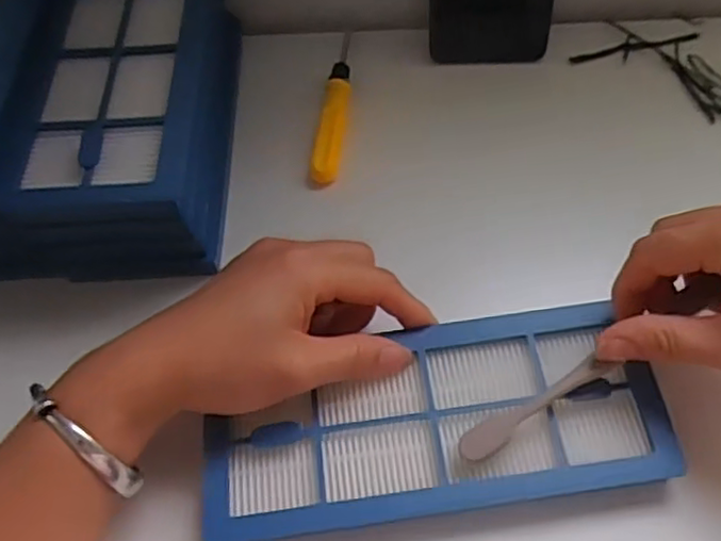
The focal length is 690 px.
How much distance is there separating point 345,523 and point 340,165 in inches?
8.52

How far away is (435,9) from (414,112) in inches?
2.52

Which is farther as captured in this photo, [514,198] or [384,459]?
[514,198]

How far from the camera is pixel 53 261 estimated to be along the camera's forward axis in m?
0.370

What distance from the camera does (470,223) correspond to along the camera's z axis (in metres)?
0.436

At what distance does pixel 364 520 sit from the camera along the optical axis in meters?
0.299

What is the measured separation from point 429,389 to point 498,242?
0.479 ft

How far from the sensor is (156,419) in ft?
0.942

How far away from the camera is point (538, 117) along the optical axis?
446 millimetres

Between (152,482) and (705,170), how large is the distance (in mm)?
356

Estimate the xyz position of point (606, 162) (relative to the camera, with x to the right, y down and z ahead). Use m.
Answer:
(0.158, -0.069, 0.435)

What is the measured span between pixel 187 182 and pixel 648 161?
0.917 ft

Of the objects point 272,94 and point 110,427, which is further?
point 272,94

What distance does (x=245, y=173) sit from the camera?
0.423m

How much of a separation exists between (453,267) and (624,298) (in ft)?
0.436

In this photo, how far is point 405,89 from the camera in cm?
44.5

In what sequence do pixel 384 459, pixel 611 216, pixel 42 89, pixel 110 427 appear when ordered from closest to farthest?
pixel 110 427
pixel 384 459
pixel 42 89
pixel 611 216

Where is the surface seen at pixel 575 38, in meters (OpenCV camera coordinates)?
(0.144, -0.155, 0.454)

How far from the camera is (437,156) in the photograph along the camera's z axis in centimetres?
44.4

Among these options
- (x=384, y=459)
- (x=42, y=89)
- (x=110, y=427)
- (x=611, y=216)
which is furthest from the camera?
(x=611, y=216)

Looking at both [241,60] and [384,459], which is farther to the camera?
[241,60]

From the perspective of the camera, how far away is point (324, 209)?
1.363 feet

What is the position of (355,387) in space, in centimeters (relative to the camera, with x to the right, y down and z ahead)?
(-0.2, 5.5, 32.6)
